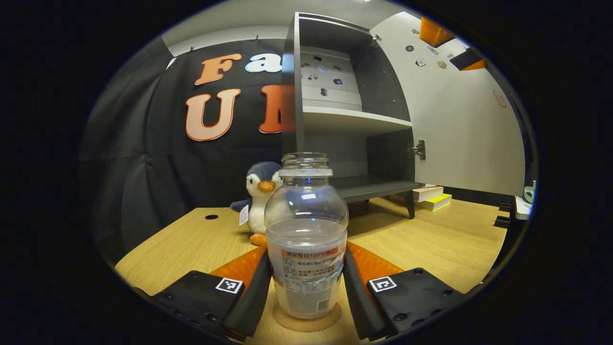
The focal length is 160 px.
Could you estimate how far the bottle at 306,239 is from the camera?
8.9 cm
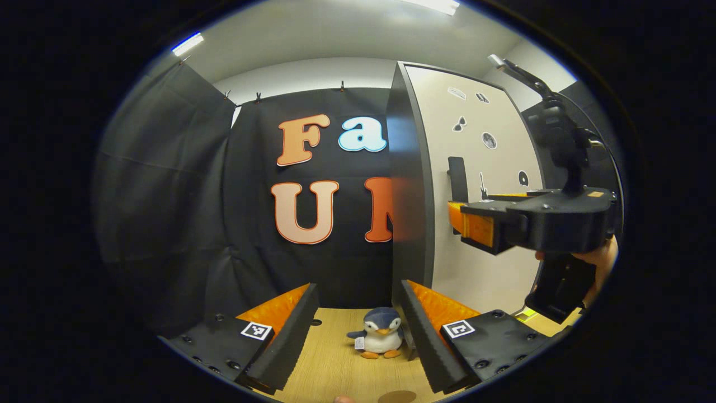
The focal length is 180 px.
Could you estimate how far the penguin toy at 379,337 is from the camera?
36.8 cm
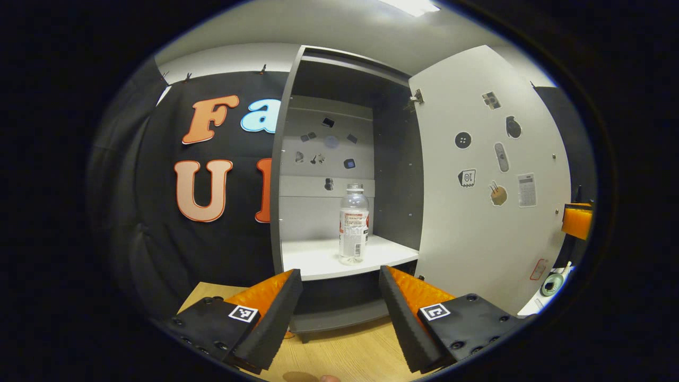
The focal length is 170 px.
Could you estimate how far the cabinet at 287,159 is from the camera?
55.4 cm
